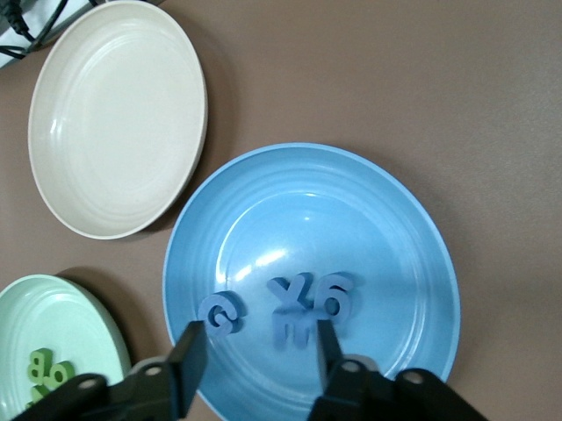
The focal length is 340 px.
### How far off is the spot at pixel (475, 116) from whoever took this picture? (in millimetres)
203 mm

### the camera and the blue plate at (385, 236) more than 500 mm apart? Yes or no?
no

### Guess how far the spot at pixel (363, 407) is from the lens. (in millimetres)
98 mm

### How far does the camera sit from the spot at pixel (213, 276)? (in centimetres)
26.2 cm

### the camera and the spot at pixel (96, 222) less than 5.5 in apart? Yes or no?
no

